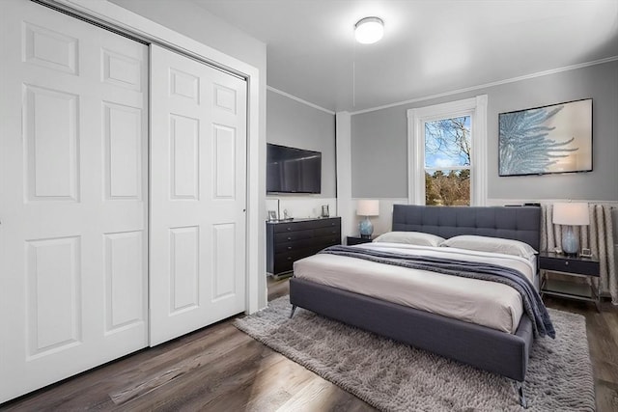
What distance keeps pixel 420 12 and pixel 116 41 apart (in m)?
2.30

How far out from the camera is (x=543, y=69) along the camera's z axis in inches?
138

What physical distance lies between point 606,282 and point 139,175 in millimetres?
4658

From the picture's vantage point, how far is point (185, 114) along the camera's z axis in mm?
2375

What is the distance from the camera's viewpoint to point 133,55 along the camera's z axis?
6.86 feet

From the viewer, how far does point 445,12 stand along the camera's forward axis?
2451mm

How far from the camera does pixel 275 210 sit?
14.1 feet

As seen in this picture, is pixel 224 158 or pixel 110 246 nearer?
pixel 110 246

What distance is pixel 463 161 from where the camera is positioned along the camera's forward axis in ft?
14.2

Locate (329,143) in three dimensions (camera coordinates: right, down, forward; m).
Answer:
(0.37, -1.12, 5.31)

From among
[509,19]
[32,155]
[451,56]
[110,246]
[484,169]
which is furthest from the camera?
[484,169]

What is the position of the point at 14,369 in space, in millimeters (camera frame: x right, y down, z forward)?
(-1603, 890, 1624)

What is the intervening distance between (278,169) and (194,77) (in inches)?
77.1

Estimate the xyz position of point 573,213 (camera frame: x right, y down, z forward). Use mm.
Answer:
(2705, 79, 3051)

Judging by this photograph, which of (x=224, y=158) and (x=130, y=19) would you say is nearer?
(x=130, y=19)

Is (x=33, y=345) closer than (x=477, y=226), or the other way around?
(x=33, y=345)

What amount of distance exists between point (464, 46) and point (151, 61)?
2.91 metres

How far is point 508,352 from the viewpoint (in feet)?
5.26

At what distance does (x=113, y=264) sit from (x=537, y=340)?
3158 millimetres

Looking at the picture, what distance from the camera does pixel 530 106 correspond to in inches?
145

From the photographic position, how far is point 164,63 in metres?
2.24

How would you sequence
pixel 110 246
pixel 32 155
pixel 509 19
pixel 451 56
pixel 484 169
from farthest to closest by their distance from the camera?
1. pixel 484 169
2. pixel 451 56
3. pixel 509 19
4. pixel 110 246
5. pixel 32 155

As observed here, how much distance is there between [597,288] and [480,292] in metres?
2.40
